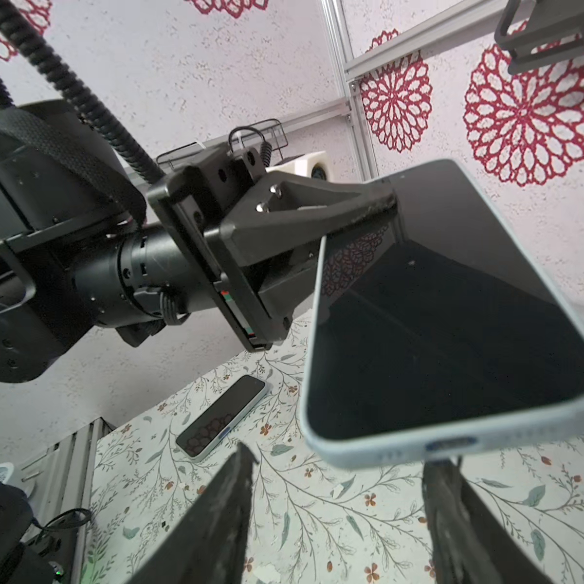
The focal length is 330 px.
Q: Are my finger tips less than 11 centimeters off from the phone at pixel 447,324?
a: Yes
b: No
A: a: Yes
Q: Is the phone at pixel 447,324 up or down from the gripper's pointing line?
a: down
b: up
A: b: up
